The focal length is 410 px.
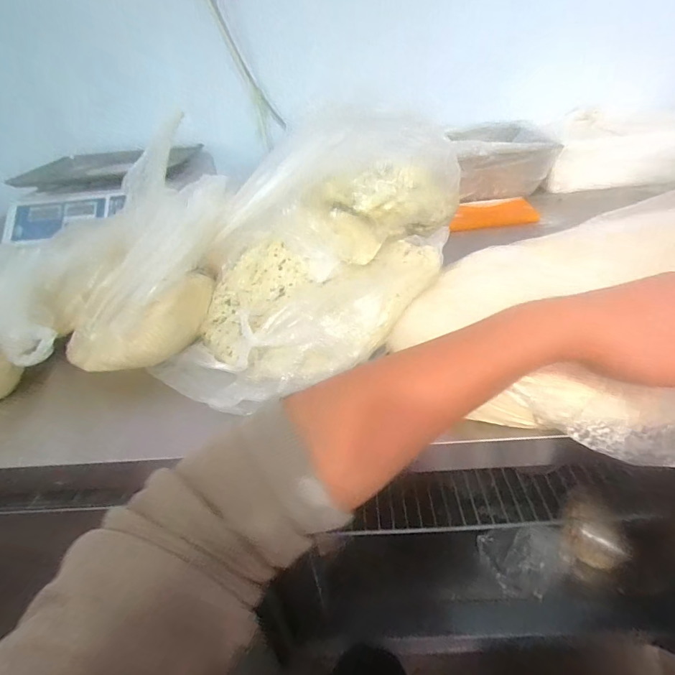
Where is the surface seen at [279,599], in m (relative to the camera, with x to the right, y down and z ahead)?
(-0.107, 0.483, 0.752)

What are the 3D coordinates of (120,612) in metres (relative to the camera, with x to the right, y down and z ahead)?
(-0.107, 0.135, 0.201)

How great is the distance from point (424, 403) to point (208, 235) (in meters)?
0.370

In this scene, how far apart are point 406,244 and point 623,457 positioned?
11.38 inches

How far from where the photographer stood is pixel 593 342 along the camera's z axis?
25.0cm

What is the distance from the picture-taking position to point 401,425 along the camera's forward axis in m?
0.257

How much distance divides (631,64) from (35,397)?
129.2 cm

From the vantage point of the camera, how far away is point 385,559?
827 millimetres

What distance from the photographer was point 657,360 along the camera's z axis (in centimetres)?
24.8

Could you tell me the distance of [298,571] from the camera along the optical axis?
773mm

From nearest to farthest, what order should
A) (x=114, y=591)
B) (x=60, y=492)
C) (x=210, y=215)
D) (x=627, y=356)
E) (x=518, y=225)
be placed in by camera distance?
(x=114, y=591) → (x=627, y=356) → (x=60, y=492) → (x=210, y=215) → (x=518, y=225)

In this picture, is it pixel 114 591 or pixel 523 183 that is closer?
pixel 114 591

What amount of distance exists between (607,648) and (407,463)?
3.098 feet

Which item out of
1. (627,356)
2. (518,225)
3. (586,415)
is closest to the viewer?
(627,356)

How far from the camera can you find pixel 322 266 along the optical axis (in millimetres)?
473

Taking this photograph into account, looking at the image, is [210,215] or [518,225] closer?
[210,215]

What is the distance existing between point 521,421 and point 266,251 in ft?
1.111

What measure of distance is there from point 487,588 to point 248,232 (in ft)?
2.759

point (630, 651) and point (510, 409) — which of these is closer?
point (510, 409)

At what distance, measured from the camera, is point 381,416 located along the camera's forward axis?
250mm

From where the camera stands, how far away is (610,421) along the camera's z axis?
1.006 ft

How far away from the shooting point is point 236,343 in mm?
440

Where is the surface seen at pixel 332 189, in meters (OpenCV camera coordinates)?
(-0.006, -0.176, 0.486)
